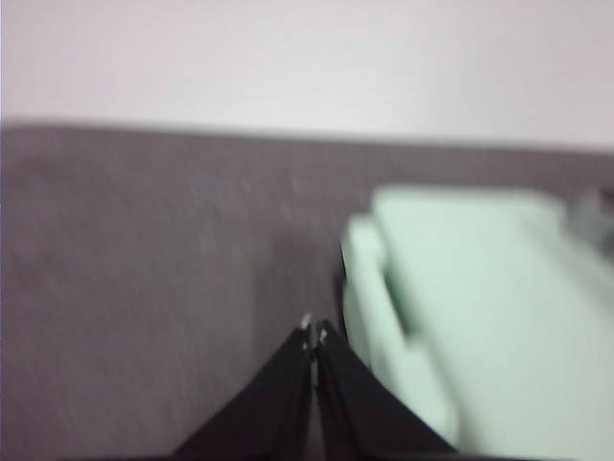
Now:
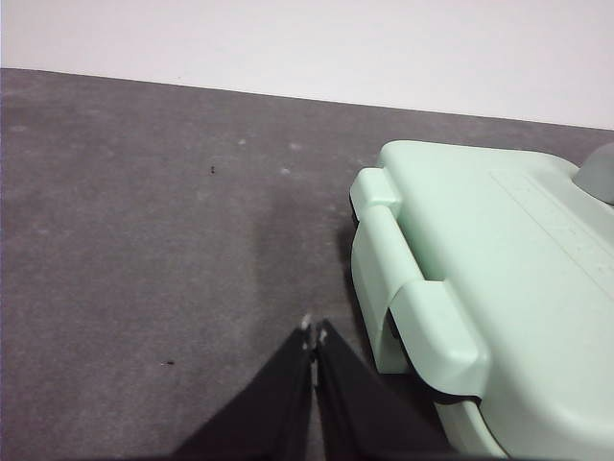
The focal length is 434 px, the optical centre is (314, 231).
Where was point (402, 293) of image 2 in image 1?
[381, 349]
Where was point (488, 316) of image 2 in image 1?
[458, 377]
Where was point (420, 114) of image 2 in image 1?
[419, 145]
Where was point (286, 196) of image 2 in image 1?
[285, 238]
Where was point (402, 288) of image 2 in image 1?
[381, 344]
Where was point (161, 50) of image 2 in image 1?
[168, 94]
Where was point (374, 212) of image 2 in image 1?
[360, 266]
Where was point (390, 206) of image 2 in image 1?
[376, 259]
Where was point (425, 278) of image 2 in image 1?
[405, 333]
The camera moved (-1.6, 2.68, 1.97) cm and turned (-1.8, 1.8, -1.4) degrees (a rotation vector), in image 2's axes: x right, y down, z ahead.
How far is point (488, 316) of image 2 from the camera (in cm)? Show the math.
Same point in image 1: (458, 377)
Lens distortion: small
Corrected for the turn = (458, 377) rotated by (1.8, -1.8, 1.4) degrees = (438, 364)
Shift in x = 438 − 488 = -50 px
Pixels from centre = 438 − 314 = 124 px
Depth = (focal length × move right − pixels from centre × move ahead) / shift = (434 × (-1.6) − 124 × 1.97) / (-50) = (-694.4 − 244.28) / (-50) = -938.68 / (-50) = 18.8 cm
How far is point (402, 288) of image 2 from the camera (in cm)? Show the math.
Same point in image 1: (381, 344)
Lens distortion: small
Corrected for the turn = (381, 344) rotated by (1.8, -1.8, 1.4) degrees = (364, 331)
Shift in y = 331 − 288 = 43 px
Pixels from centre = 331 − 231 = 100 px
Depth = (focal length × move down − pixels from centre × move ahead) / shift = (434 × 2.68 − 100 × 1.97) / 43 = (1163.12 − 197) / 43 = 966.12 / 43 = 22.5 cm
